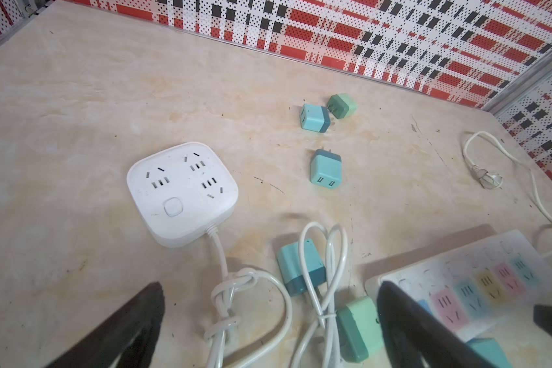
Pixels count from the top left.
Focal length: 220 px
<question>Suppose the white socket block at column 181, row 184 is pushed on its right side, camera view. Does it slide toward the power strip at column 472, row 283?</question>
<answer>no</answer>
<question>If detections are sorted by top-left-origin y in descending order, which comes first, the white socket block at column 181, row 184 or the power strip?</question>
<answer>the power strip</answer>
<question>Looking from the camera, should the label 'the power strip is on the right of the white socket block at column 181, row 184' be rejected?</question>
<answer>no</answer>
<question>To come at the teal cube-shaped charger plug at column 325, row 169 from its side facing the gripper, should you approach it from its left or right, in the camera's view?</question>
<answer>left</answer>
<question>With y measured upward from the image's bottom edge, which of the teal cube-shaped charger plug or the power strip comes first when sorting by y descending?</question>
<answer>the teal cube-shaped charger plug</answer>
